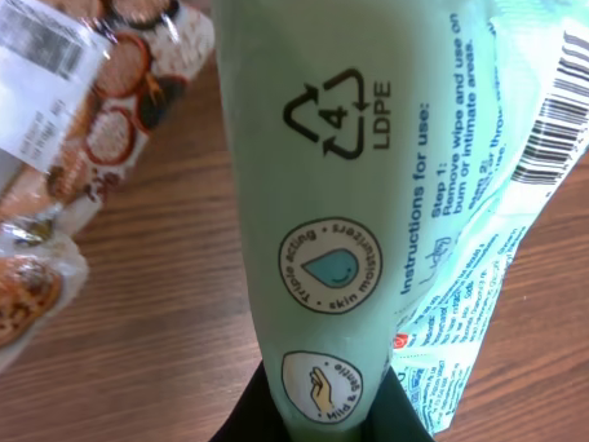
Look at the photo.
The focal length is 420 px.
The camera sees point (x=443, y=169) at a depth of 0.055 m.
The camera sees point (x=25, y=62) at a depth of 0.132 m.
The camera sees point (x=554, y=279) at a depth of 0.234 m.
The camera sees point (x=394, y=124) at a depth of 0.050 m.
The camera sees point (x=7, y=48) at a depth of 0.130 m.
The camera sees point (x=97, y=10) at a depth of 0.135 m.
